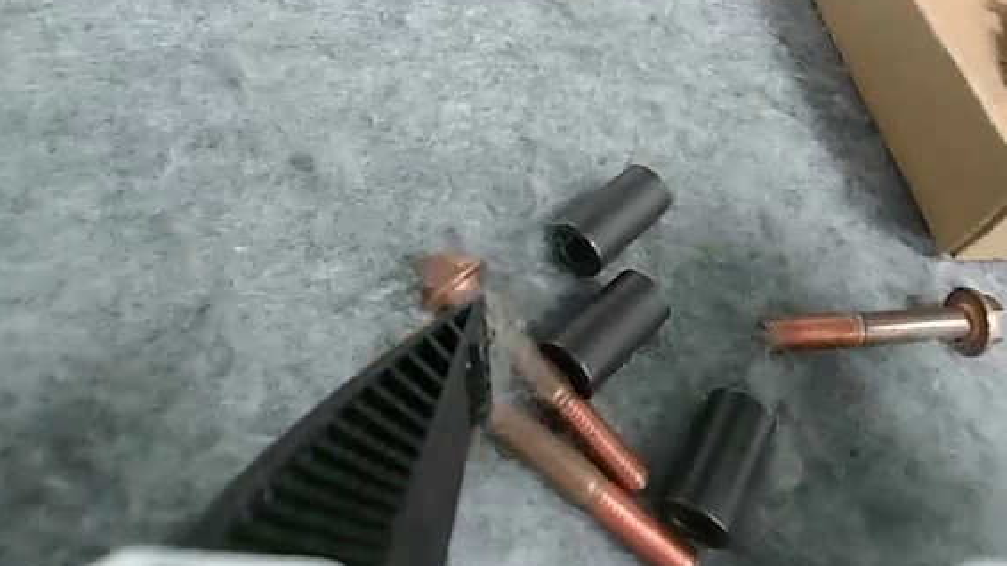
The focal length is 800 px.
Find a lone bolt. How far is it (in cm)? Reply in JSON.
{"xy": [885, 328], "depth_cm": 21.2}
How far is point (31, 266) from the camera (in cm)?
18.0
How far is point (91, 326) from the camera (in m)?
0.176
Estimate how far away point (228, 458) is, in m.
0.167
